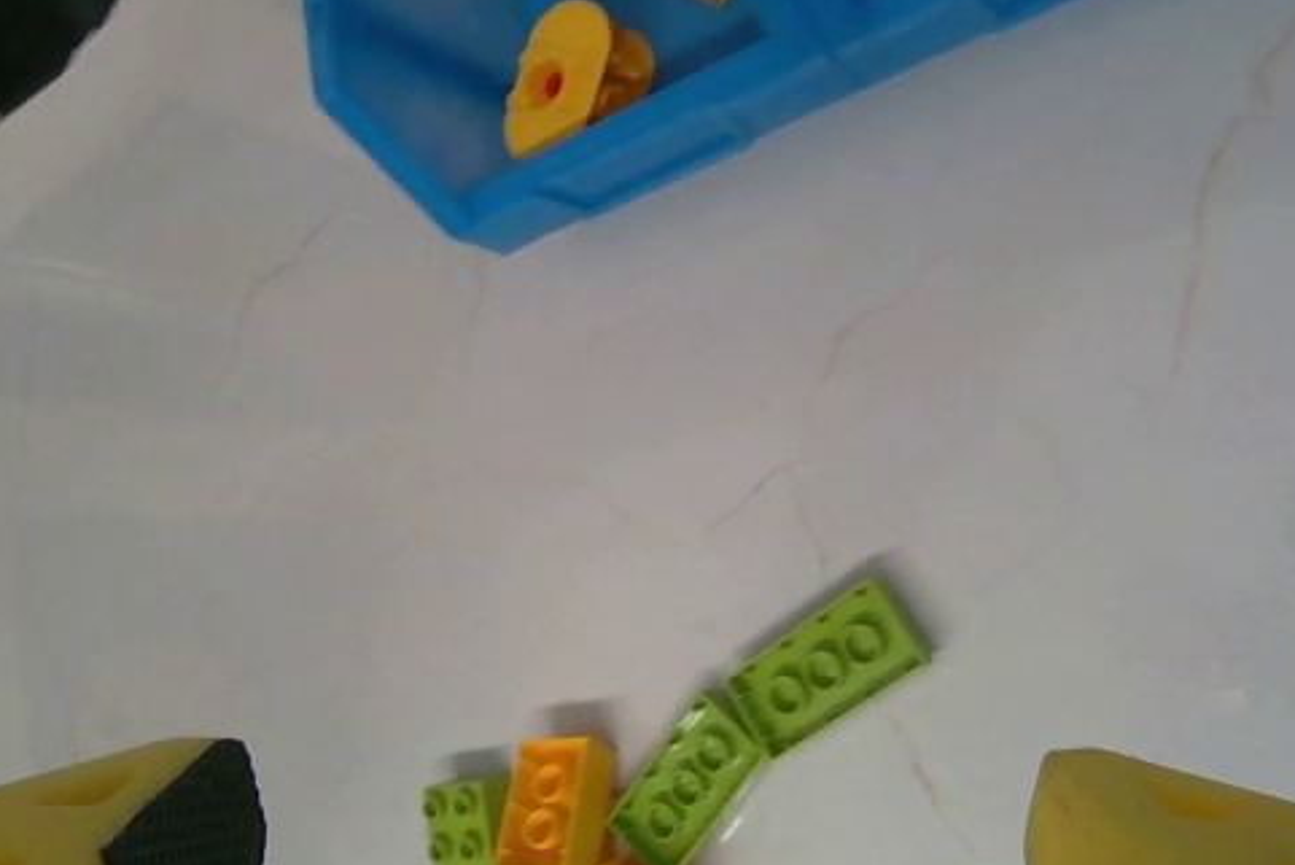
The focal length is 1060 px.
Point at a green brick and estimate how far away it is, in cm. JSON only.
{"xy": [854, 648], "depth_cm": 33.9}
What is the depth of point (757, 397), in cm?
37.3
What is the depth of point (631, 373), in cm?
40.3
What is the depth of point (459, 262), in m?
0.46
